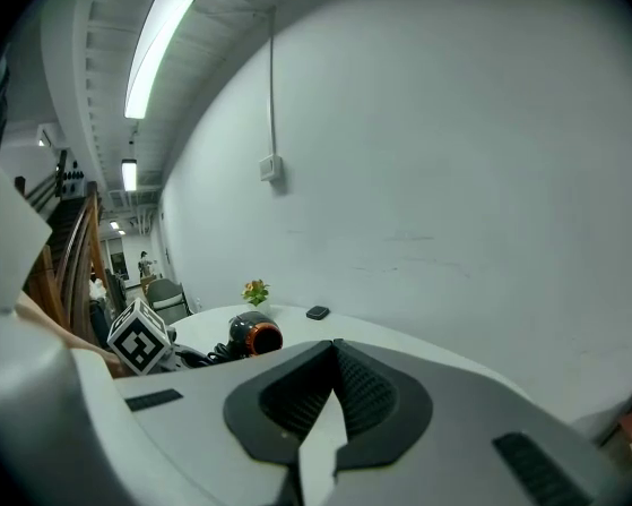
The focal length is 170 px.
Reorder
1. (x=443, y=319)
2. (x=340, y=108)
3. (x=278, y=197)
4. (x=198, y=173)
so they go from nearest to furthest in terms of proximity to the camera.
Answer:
(x=443, y=319), (x=340, y=108), (x=278, y=197), (x=198, y=173)

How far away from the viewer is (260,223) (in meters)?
0.77

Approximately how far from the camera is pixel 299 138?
56.6cm

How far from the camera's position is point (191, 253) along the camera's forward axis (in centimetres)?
159.4

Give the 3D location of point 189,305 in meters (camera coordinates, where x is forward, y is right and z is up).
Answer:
(2.263, -1.954, -0.778)

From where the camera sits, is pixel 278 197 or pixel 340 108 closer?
pixel 340 108

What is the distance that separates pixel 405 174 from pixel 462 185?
146mm

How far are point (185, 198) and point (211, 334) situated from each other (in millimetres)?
1554

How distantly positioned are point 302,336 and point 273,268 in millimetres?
364

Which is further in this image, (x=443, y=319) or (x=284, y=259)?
(x=284, y=259)

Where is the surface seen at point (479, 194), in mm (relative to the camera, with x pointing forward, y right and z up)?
(287, 376, 142)

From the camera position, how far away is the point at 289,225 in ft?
2.16

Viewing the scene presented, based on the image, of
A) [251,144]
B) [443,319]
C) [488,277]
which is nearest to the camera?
[488,277]

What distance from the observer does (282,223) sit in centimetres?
68.2

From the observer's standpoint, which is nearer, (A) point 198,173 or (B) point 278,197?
(B) point 278,197

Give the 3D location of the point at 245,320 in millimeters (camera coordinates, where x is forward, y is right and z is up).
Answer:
(257, -115, -109)

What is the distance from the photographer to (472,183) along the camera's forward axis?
29.4 centimetres

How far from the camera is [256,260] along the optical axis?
84.3cm

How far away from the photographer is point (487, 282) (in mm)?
300

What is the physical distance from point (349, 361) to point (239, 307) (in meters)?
0.83

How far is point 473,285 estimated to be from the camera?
0.32m

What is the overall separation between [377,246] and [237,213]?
74.5 centimetres

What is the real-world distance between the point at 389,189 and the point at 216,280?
4.386ft
